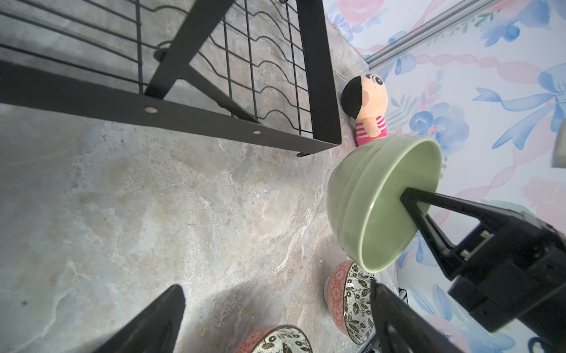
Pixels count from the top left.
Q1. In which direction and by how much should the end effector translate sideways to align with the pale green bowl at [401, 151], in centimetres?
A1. Right 9 cm

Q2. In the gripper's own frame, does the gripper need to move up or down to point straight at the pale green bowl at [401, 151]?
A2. Up

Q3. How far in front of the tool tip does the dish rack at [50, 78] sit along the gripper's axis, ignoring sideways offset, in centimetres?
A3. 6 cm

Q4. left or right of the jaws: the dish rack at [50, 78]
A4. Left

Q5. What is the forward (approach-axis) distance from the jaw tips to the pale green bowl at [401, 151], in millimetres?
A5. 72 mm

